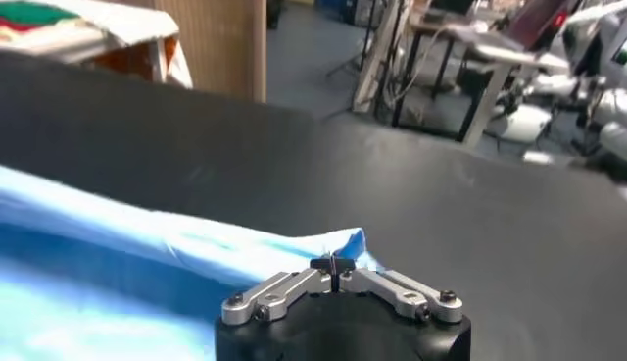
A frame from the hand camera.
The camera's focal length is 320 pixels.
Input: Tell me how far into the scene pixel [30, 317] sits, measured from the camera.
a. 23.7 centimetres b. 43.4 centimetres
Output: a
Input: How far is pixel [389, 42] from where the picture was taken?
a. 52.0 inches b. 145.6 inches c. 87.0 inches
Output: c
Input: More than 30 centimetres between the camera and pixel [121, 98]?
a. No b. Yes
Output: b
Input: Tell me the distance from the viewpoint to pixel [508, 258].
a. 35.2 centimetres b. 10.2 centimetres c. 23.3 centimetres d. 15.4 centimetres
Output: a
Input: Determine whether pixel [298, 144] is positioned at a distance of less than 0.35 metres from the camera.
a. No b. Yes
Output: a
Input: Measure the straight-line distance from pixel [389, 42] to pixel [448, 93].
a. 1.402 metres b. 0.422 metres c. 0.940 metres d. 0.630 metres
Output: a
